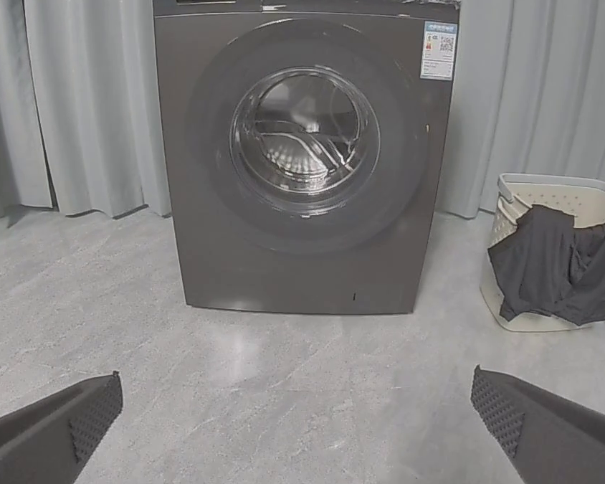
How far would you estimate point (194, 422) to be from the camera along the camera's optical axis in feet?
2.256

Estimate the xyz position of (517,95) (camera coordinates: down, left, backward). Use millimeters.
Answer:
(-525, -811, -1210)

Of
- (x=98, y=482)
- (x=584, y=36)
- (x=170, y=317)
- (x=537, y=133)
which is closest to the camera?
(x=98, y=482)

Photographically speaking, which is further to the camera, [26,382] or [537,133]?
[537,133]

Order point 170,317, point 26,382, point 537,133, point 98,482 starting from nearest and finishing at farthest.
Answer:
point 98,482 → point 26,382 → point 170,317 → point 537,133

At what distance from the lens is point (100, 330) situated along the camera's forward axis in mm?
875

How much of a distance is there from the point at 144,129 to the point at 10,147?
60.7 centimetres

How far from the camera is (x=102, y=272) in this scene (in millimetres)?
1083

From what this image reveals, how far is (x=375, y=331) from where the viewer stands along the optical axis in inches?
36.59

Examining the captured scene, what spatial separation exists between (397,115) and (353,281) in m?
0.410

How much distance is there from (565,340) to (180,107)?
1.093m

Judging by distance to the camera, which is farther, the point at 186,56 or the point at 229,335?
the point at 229,335

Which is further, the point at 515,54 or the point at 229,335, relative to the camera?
the point at 515,54

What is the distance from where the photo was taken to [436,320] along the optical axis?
37.77 inches

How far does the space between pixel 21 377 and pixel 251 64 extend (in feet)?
2.821

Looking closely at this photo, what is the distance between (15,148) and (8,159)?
0.231ft

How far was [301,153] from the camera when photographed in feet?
2.456

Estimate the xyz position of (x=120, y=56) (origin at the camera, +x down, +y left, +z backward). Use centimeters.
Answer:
(-64.6, 64.8, -113.3)

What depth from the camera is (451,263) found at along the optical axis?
46.75 inches

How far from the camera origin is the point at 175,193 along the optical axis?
0.787 metres

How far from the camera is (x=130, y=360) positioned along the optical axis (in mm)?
808

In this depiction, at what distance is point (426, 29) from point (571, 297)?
0.699 metres

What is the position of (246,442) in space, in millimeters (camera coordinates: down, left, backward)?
(378, 102, -663)
